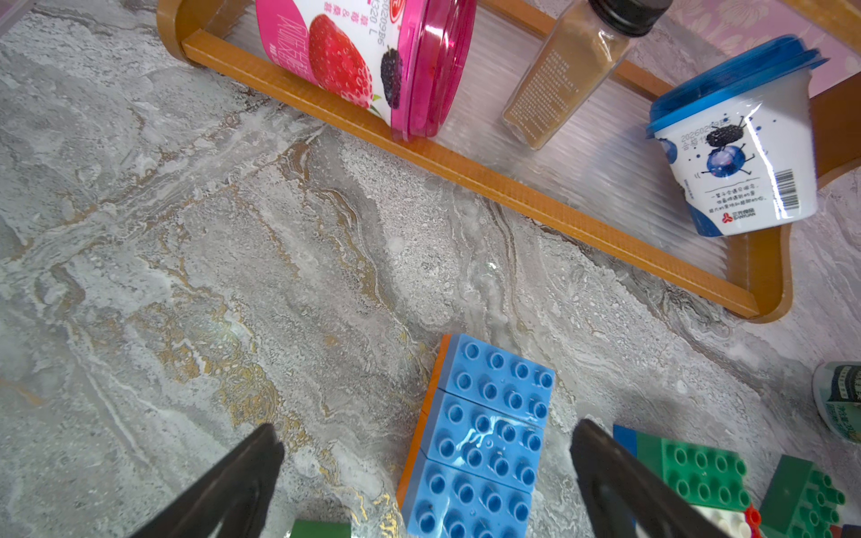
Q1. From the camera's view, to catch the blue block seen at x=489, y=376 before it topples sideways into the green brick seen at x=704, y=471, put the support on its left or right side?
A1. right

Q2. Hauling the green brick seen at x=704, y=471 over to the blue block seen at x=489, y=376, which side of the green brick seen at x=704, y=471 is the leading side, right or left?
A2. left

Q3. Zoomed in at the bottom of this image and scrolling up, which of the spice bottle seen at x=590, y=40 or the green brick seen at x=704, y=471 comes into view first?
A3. the green brick

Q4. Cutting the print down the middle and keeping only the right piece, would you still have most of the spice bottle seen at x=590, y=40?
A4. yes

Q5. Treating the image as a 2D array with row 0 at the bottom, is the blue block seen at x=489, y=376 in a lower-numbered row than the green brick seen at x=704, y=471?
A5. no

